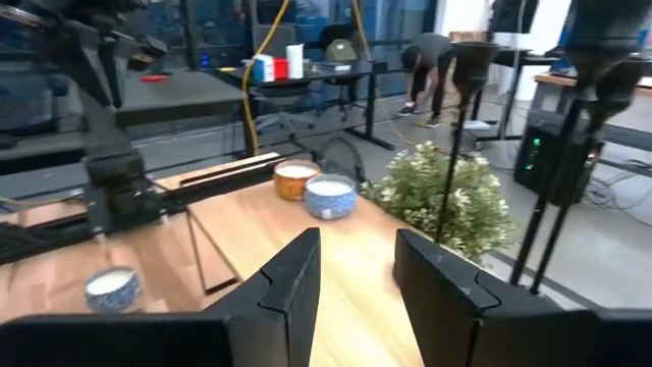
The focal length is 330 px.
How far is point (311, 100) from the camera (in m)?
4.127
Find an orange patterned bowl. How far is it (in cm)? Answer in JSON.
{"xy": [295, 171], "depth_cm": 43.5}
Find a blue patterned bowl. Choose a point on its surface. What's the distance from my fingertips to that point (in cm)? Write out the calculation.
Where the fingertips would meet: at (364, 240), depth ≈ 10.9 cm
Blue patterned bowl: at (329, 197), depth ≈ 37.7 cm
Ahead = object depth − fingertip depth = 37.7 − 10.9 = 26.8 cm
Right of the fingertips ≈ -1.4 cm
Down from the fingertips ≈ -0.4 cm
Straight-line distance = √(ahead² + right² + down²) = √(26.8² + (-1.4)² + (-0.4)²) = 26.8 cm
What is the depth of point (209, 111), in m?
1.000
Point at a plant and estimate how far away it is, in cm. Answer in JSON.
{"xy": [409, 192], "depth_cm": 39.7}
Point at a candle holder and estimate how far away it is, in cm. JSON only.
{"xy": [476, 54], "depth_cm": 21.2}
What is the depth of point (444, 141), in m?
3.519
